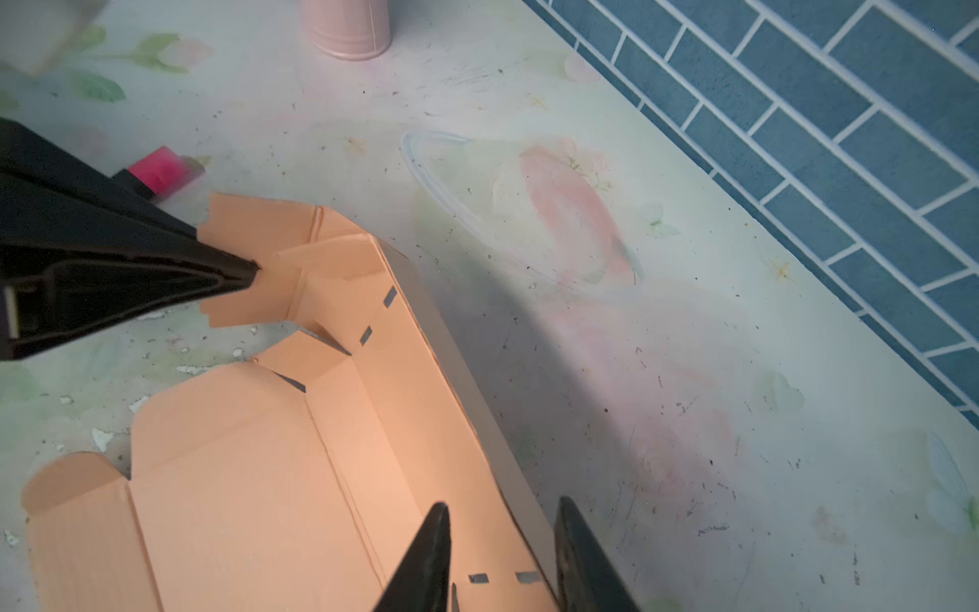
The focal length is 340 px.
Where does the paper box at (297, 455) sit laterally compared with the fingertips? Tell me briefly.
Probably 0.135 metres left.
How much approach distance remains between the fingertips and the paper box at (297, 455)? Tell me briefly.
That'd be 0.105 metres.
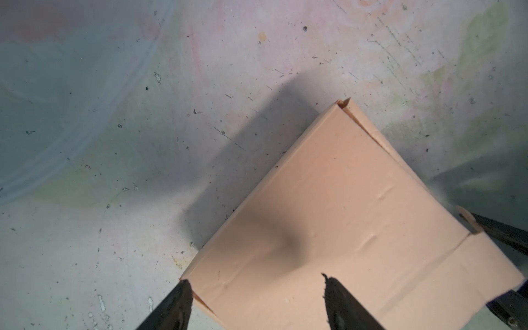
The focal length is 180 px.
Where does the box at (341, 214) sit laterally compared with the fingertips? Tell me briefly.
Probably 0.048 metres right.
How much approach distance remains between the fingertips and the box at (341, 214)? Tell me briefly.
That'd be 0.023 metres.
